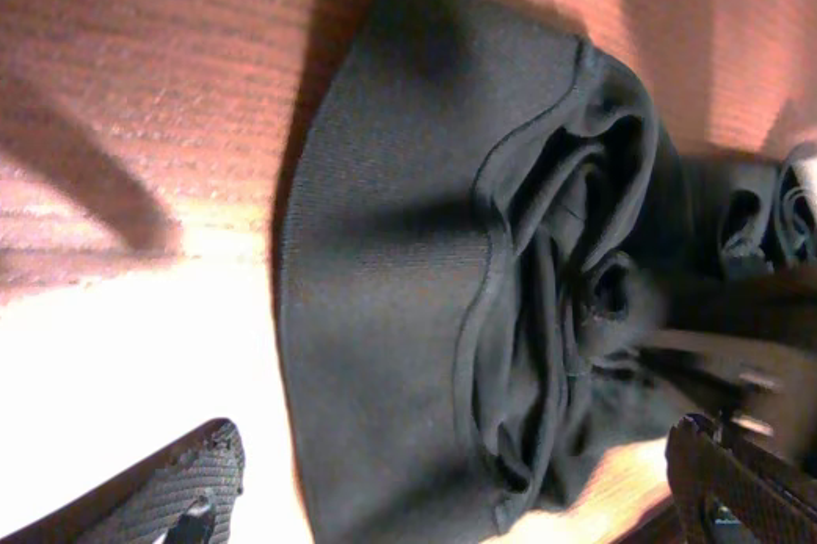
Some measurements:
how far away is the rumpled black fabric at pixel (406, 293) from the camera in this shot
Answer: Looks like 15 cm.
Tell me whether the rumpled black fabric at pixel (406, 293) is left or right of the end effector.
Answer: Left!
